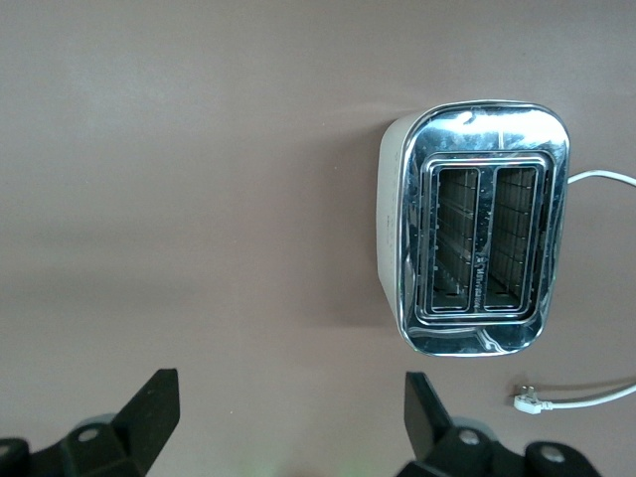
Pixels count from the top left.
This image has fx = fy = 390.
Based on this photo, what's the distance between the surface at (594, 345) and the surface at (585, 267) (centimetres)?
13.0 centimetres

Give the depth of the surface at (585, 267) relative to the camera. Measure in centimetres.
55.2 centimetres

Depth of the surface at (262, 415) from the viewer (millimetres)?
622 millimetres

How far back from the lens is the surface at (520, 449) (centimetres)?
63.1 centimetres

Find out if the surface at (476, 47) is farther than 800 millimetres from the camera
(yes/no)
no

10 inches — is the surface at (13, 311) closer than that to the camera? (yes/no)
no

